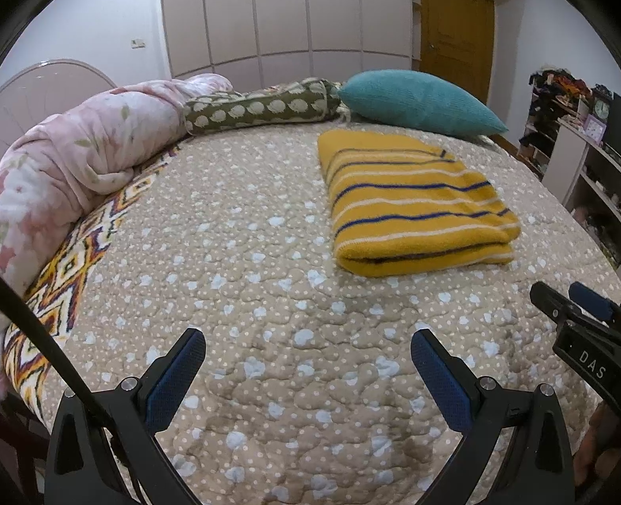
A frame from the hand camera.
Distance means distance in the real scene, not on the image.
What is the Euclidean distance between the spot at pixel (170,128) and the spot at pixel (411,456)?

77.5 centimeters

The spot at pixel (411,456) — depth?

10.6 centimeters

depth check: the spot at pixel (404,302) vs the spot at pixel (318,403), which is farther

The spot at pixel (404,302)

